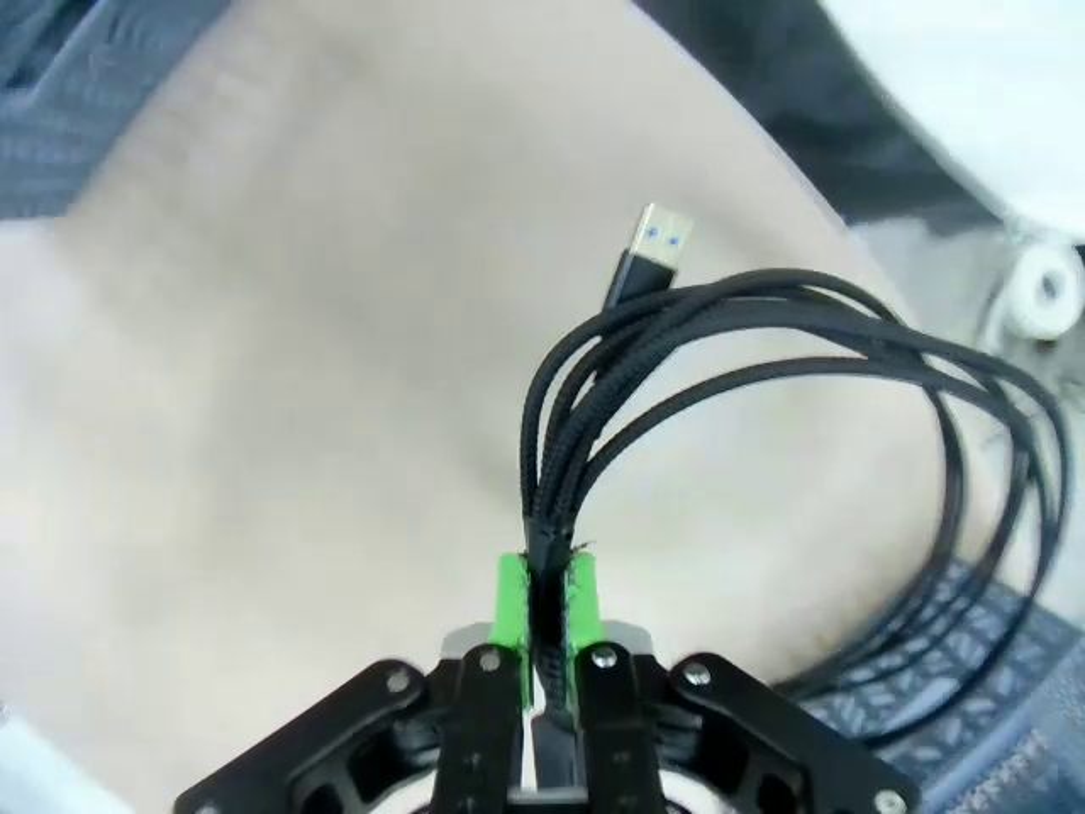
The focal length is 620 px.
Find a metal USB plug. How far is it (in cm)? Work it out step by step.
Location: (648, 253)
Opposite edges: (622, 253), (674, 273)
Size in pixels = √((674 − 622)² + (273 − 253)²) = 56 px
Actual size ≈ 1.2 cm
Depth = focal length × actual size ÷ size in pixels = 620 × 1.2 ÷ 56 = 13.3 cm
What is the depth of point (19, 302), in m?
0.231
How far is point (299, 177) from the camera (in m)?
0.232
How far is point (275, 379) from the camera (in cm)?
25.4
